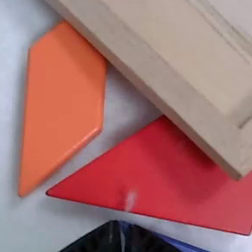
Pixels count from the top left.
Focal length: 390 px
Q1. Compute the depth of the wooden tray at (160, 71) in camera coordinates. Roughly is fine. Don't use digits.
A1. one hundred twenty-nine millimetres

Q2. Roughly how far is the orange parallelogram at (63, 103) from the wooden tray at (160, 71) in the actual scene? Roughly is fine. Don't use digits.
A2. thirty-five millimetres

Q3. Before I do anything, I need to know how wide the orange parallelogram at (63, 103) is. Roughly is fine. Don't use digits.
A3. twenty-seven millimetres

Q4. Figure out the length of the orange parallelogram at (63, 103). Roughly is fine. Don't use digits.
A4. fifty-one millimetres

